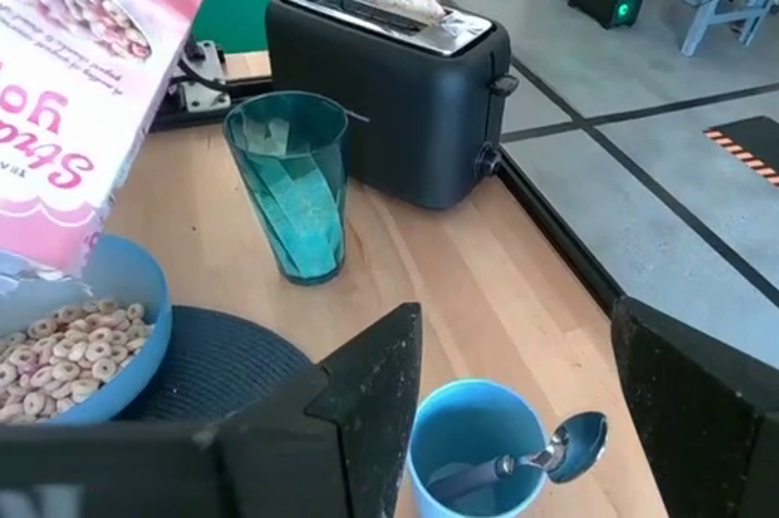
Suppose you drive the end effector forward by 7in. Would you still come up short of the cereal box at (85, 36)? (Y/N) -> Y
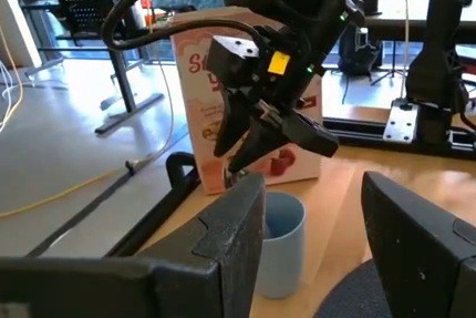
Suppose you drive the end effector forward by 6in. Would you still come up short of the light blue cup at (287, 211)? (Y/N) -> Y
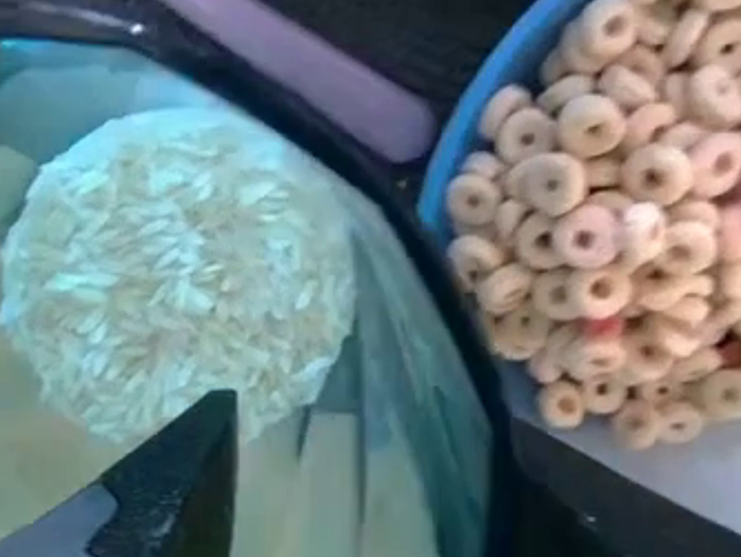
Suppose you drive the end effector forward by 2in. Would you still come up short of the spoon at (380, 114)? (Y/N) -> Y
